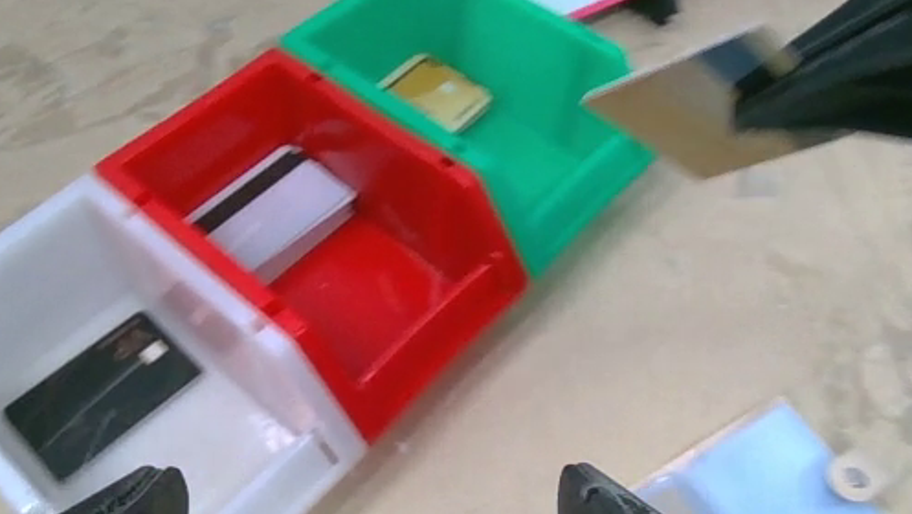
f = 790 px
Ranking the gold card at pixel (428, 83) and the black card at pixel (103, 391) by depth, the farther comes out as the gold card.
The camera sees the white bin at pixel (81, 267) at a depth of thirty-nine centimetres.
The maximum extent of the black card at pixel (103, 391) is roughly eight centimetres.
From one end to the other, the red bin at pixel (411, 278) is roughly eighteen centimetres.
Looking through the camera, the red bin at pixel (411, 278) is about forty-three centimetres away.
